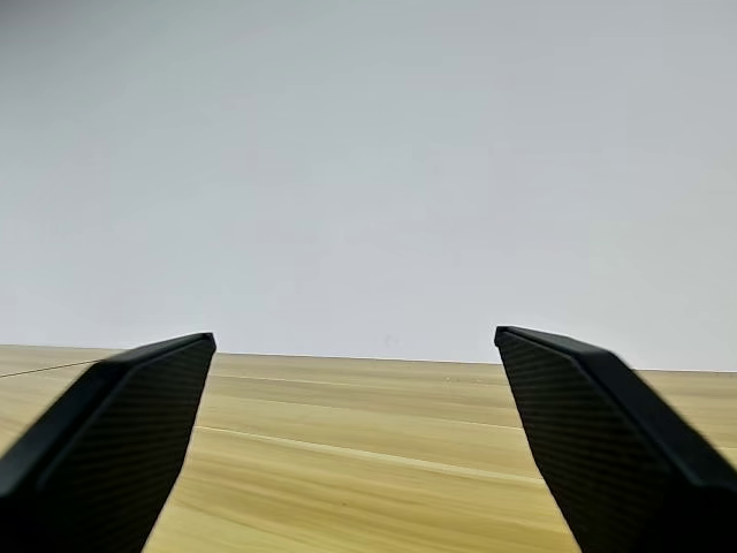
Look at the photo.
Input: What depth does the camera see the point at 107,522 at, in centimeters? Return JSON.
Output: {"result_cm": 5.7}
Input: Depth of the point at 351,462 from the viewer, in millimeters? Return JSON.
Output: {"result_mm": 277}
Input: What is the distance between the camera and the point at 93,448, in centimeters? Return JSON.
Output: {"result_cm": 5.4}
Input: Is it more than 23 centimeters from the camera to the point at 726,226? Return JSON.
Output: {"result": true}
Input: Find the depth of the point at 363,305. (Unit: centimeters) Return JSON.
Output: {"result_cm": 58.7}
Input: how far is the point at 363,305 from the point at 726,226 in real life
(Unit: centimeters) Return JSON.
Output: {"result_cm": 47.4}
